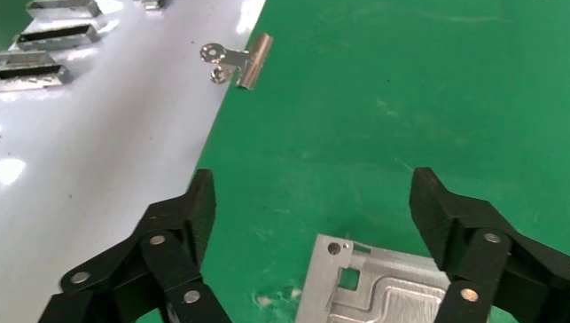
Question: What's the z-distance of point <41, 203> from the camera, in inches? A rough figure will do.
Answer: 19 in.

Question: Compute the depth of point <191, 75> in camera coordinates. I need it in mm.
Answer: 570 mm.

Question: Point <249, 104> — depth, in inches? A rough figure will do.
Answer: 14 in.

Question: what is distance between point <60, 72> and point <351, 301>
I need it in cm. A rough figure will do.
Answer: 56 cm.

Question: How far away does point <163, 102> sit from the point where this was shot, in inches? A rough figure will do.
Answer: 21 in.

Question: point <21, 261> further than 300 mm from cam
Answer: Yes.

